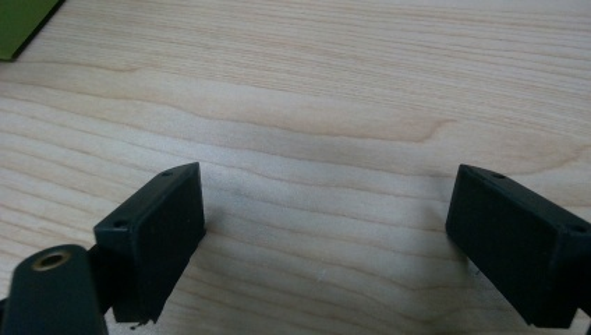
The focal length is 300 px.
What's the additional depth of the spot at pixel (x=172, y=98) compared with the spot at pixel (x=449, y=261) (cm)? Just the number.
3.1

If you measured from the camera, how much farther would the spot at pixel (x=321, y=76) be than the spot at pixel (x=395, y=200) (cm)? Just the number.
2.6

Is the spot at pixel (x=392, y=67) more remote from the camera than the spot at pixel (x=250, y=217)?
Yes

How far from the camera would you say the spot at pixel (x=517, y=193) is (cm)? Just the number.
7.0

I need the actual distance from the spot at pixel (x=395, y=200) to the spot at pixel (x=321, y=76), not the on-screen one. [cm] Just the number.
6.2

